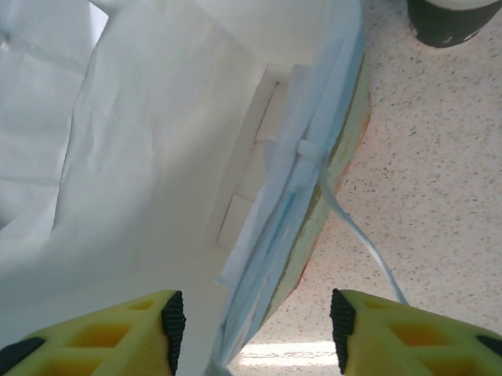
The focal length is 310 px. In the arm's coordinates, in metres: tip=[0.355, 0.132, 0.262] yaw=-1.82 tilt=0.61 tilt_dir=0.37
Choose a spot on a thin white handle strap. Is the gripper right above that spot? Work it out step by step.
Thin white handle strap: at (353, 227)
Where the gripper would land: (344, 229)
Error right in the picture: about 0.010 m
Error up in the picture: about 0.002 m
Picture right, in the arm's axes = (cos(yaw), sin(yaw)) = (cos(-1.82), sin(-1.82)) = (-0.247, -0.969)
Picture up, in the arm's axes = (-sin(yaw), cos(yaw)) = (0.969, -0.247)
Move = error right * picture right + error up * picture up = 0.010 * (-0.247, -0.969) + 0.002 * (0.969, -0.247) = (-0.001, -0.010) m
New position = tip + move = (0.355, 0.132) + (-0.001, -0.010) = (0.354, 0.122) m
Length of the move = sqrt((-0.001)^2 + (-0.010)^2) = 0.010 m
Lined up (within 0.02 m)? 0.010 < 0.02, so yes
